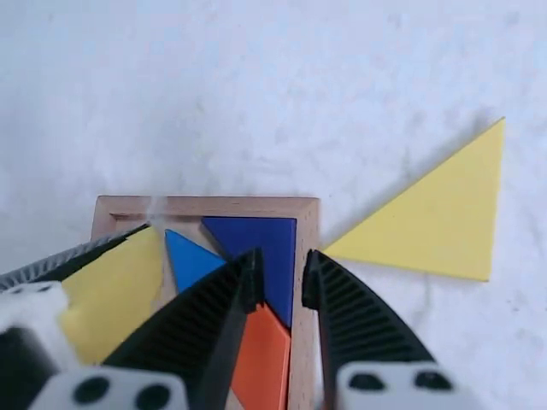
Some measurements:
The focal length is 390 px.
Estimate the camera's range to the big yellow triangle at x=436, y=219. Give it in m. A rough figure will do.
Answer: Roughly 0.17 meters
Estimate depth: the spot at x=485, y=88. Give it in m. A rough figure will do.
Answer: Roughly 0.18 meters
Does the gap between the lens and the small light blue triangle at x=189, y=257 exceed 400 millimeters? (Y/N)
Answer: N
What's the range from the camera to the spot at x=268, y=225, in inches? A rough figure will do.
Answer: Roughly 7 inches
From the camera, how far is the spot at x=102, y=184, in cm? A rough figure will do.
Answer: Roughly 22 centimeters
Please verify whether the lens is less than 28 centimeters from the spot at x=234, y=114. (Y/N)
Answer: Y
